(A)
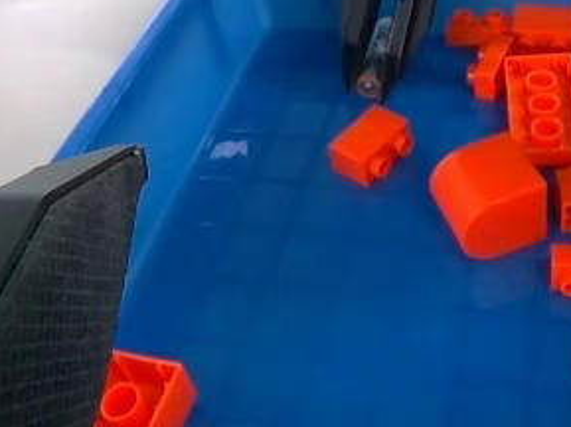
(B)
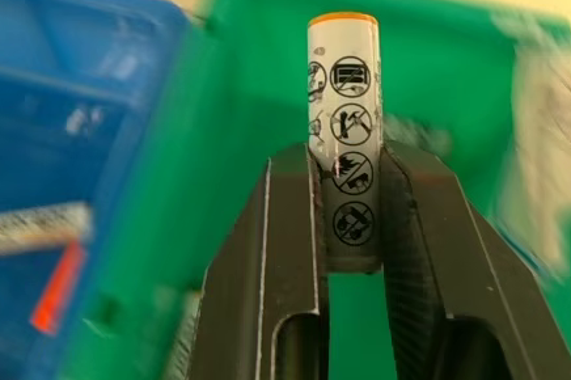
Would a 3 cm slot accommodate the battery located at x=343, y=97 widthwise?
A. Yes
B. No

A.

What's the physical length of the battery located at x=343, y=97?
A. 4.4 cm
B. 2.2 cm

A.

